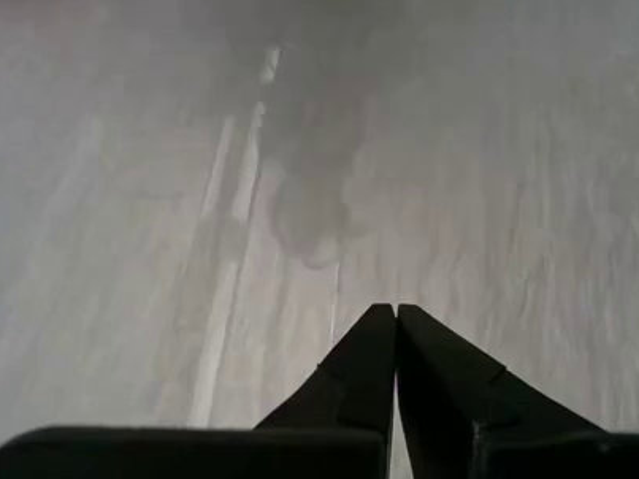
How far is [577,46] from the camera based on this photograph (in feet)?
1.000

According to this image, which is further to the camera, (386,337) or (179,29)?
(179,29)

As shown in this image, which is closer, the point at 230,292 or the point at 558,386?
the point at 558,386

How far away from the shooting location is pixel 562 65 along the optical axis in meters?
0.297

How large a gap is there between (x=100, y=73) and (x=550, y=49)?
27.4cm

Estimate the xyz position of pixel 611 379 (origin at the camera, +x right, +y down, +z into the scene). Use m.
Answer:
(0.118, 0.057, 0.204)

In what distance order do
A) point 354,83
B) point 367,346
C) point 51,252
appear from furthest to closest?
point 354,83, point 51,252, point 367,346

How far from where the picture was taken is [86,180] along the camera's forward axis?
274 millimetres

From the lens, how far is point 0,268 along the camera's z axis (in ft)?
0.816

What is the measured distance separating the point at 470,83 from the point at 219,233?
0.167 meters

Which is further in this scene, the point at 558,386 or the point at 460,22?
the point at 460,22

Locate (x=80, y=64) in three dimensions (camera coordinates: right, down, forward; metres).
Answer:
(-0.150, -0.110, 0.323)

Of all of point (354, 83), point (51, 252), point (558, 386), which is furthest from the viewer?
point (354, 83)

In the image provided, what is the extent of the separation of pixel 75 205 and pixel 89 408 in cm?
10.7

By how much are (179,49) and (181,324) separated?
7.30 inches

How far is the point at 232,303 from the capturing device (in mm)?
232

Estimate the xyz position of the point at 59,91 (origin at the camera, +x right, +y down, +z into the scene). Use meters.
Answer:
(-0.156, -0.089, 0.311)

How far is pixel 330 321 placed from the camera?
22.5 centimetres

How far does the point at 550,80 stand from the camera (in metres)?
0.292

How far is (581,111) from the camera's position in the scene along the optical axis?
0.278m

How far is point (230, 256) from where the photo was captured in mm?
245

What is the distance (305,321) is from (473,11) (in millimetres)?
234

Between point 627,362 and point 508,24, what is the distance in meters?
0.217
